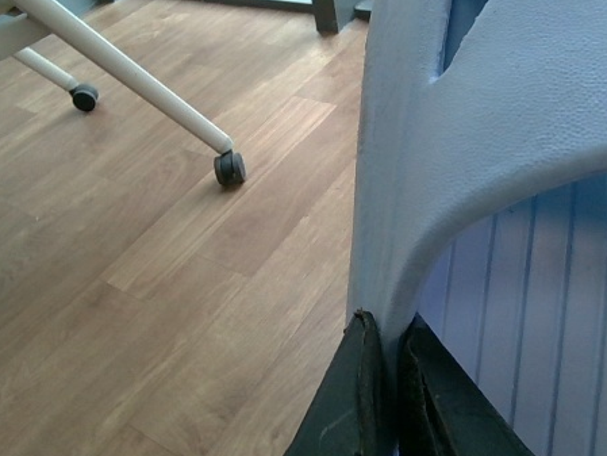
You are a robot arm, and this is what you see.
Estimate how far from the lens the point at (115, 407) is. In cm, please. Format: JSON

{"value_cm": 67.6}

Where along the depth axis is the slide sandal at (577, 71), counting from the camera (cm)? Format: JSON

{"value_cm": 6.6}

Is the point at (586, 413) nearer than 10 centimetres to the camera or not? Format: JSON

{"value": false}

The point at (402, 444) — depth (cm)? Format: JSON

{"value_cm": 8.1}

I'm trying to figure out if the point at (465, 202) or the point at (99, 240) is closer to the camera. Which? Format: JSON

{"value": "point at (465, 202)"}

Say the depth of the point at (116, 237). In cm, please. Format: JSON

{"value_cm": 91.2}

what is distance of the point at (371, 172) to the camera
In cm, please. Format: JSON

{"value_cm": 10.1}

